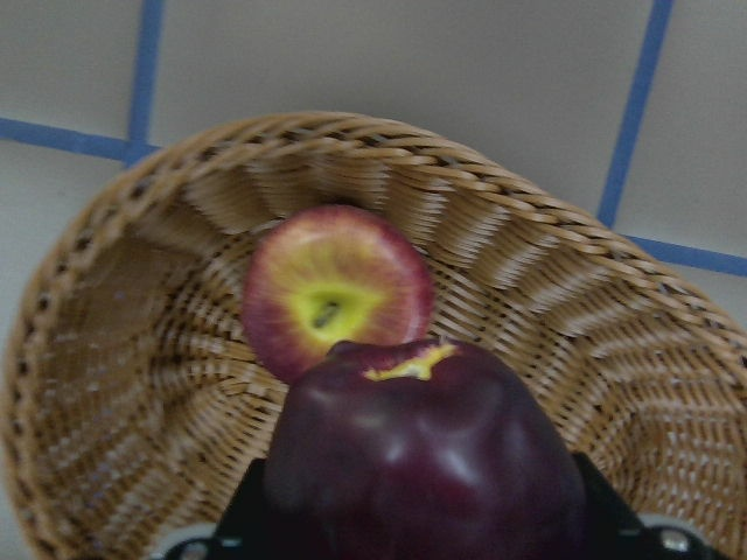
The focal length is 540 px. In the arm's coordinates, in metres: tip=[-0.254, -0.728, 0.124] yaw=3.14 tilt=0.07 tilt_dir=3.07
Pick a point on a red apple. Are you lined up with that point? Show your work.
Red apple: at (335, 292)
Going straight down, the gripper lands at: (415, 475)
Offset right in the picture ≈ -0.023 m
Offset up in the picture ≈ 0.049 m
Picture right, in the arm's axes = (cos(yaw), sin(yaw)) = (cos(3.14), sin(3.14)) = (-1.000, 0.002)
Picture up, in the arm's axes = (-sin(yaw), cos(yaw)) = (-0.002, -1.000)
Move = offset right * picture right + offset up * picture up = -0.023 * (-1.000, 0.002) + 0.049 * (-0.002, -1.000) = (0.023, -0.049) m
New position = tip + move = (-0.254, -0.728) + (0.023, -0.049) = (-0.231, -0.777) m
Distance to move = sqrt(0.023^2 + (-0.049)^2) = 0.054 m
Lined up (within 0.02 m)? 0.054 >= 0.02, so no
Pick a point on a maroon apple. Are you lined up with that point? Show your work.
Maroon apple: at (427, 467)
Going straight down, the gripper lands at: (415, 475)
Offset right in the picture ≈ -0.001 m
Offset up in the picture ≈ 0.015 m
Picture right, in the arm's axes = (cos(yaw), sin(yaw)) = (cos(3.14), sin(3.14)) = (-1.000, 0.002)
Picture up, in the arm's axes = (-sin(yaw), cos(yaw)) = (-0.002, -1.000)
Move = offset right * picture right + offset up * picture up = -0.001 * (-1.000, 0.002) + 0.015 * (-0.002, -1.000) = (0.001, -0.015) m
New position = tip + move = (-0.254, -0.728) + (0.001, -0.015) = (-0.253, -0.743) m
Distance to move = sqrt(0.001^2 + (-0.015)^2) = 0.015 m
Lined up (within 0.02 m)? 0.015 < 0.02, so yes
